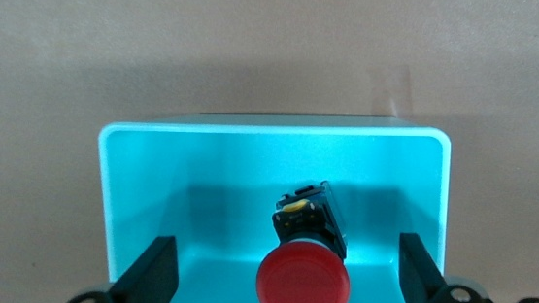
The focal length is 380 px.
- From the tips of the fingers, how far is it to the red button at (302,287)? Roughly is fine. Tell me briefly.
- The red button at (302,287) sits 0.02 metres from the gripper's fingertips.
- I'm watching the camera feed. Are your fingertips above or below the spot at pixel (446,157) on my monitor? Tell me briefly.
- In the shot, the fingertips are below the spot at pixel (446,157).
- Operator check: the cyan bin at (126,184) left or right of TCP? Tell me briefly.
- The cyan bin at (126,184) lies to the gripper's left.
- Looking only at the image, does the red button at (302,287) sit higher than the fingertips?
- No.
